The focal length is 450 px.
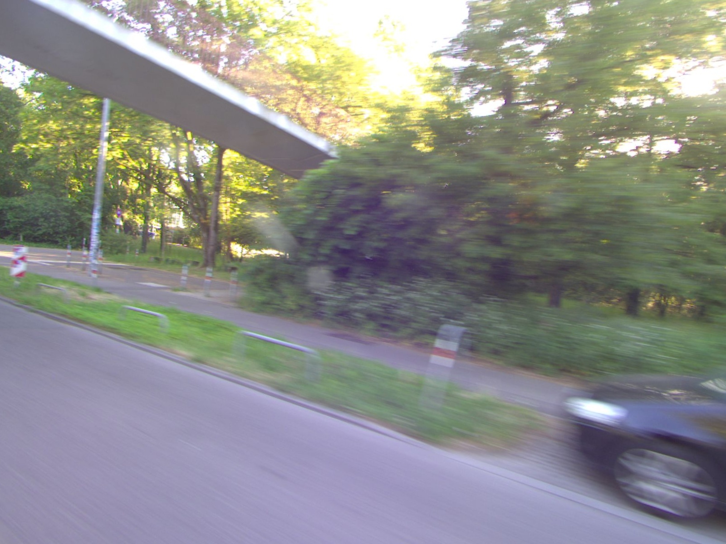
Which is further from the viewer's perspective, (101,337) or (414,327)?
(414,327)

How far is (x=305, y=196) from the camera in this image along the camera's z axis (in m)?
11.8

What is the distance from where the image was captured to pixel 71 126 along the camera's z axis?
21426mm

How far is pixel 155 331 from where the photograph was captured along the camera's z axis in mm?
7868

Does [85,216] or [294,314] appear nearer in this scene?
[294,314]

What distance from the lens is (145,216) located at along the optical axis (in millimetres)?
40721

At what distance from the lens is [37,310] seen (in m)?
9.31

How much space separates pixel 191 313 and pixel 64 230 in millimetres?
31241

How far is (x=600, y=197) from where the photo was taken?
278 inches

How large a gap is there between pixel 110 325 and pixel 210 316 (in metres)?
2.85

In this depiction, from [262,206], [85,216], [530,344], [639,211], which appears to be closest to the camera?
[639,211]

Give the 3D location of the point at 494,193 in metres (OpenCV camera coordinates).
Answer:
(2.23, -1.28, 7.58)

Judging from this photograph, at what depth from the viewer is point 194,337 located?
7.75 m

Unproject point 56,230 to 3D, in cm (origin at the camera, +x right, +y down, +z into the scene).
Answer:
(-2361, -306, 3508)

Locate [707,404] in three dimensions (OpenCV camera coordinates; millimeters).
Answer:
(2774, 1024, 3524)

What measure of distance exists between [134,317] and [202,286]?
9.19 m

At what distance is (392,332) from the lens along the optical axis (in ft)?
34.6

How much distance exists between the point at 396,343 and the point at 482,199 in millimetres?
3660

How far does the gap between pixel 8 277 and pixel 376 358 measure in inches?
480

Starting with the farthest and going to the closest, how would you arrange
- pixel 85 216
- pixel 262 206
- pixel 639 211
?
1. pixel 85 216
2. pixel 262 206
3. pixel 639 211

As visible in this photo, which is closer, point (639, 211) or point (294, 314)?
point (639, 211)

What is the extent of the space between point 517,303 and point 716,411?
6.48 meters

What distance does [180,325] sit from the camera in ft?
29.8
